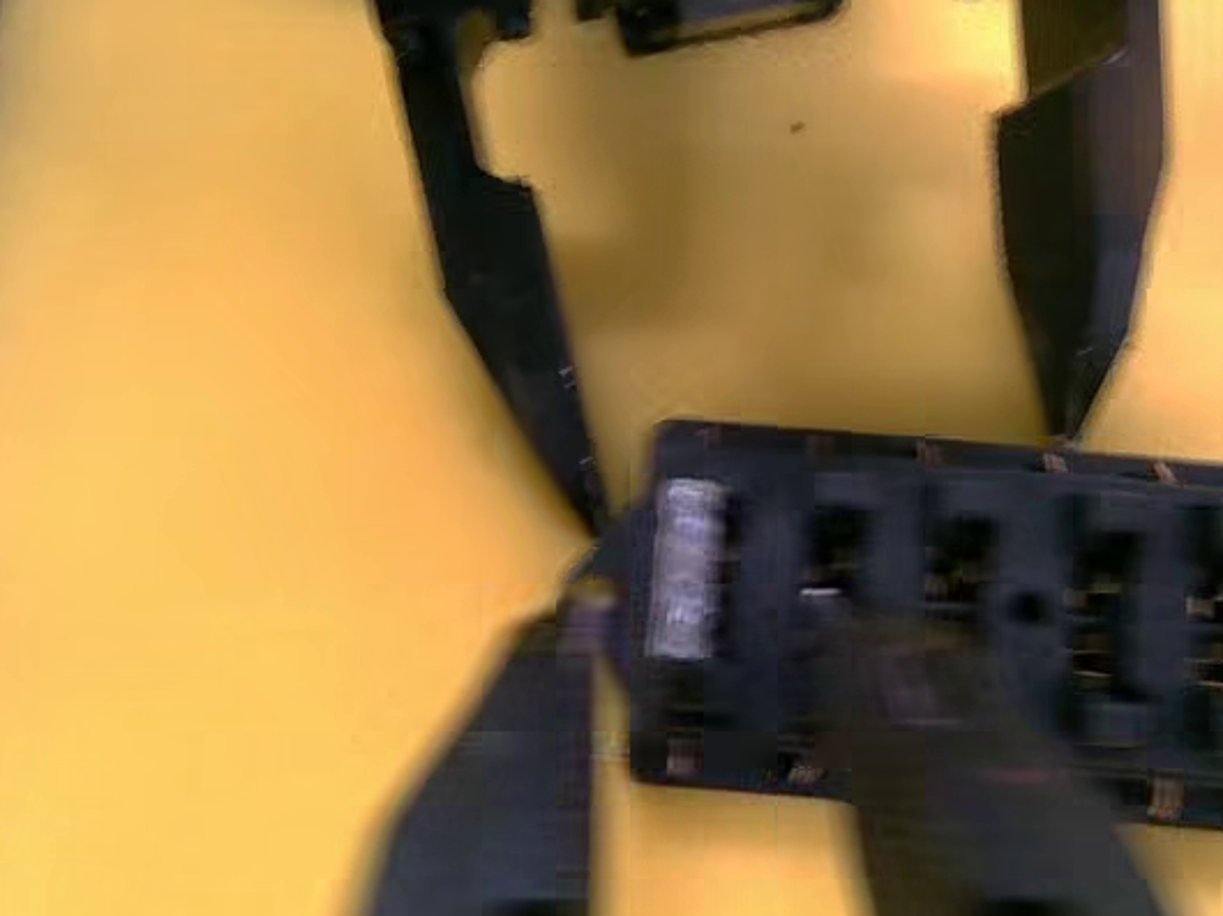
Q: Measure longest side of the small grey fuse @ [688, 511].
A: 24 mm
